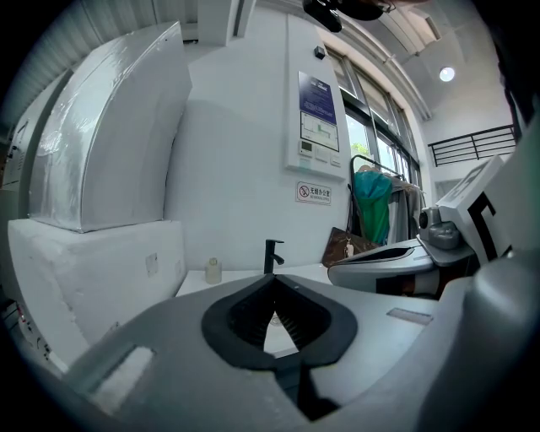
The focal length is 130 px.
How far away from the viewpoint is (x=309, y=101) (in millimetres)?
656

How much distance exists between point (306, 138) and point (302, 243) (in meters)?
0.590

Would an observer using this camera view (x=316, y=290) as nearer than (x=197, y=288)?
Yes

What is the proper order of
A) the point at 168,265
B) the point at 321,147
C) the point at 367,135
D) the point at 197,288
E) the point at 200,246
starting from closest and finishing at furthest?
the point at 168,265 < the point at 197,288 < the point at 200,246 < the point at 321,147 < the point at 367,135

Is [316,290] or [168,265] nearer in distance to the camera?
[316,290]

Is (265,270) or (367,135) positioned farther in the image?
(367,135)

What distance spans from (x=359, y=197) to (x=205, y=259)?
96.6 cm

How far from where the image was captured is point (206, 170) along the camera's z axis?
0.518 m

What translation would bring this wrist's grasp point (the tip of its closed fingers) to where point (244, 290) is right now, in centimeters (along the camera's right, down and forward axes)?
(-2.5, -0.5, -3.8)

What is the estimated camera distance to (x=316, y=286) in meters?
0.076

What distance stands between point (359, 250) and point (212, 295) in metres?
0.797

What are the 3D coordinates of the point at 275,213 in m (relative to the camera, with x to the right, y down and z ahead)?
(0.018, -0.003, 0.632)

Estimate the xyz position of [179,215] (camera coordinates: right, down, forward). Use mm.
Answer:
(-399, 5, 480)

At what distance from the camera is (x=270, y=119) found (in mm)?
614

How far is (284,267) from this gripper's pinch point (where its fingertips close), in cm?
58.9

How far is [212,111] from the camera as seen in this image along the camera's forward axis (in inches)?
20.14

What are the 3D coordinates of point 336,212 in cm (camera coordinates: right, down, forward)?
(41.2, -1.5, 76.4)

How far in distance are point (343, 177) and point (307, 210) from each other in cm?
33.6

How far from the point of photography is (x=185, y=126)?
471 mm

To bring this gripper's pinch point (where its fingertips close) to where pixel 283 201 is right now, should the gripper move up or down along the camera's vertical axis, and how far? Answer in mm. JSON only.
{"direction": "up", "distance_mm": 122}

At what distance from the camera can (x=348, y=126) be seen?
4.366 feet

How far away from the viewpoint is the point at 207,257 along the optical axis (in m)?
0.521

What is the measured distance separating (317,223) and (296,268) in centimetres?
28.5

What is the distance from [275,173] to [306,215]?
0.285m

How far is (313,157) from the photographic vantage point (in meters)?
0.655

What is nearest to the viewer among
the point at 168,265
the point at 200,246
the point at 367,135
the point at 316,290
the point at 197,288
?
the point at 316,290

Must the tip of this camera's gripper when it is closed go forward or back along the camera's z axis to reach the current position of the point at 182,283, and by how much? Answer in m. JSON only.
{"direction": "forward", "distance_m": 0.265}
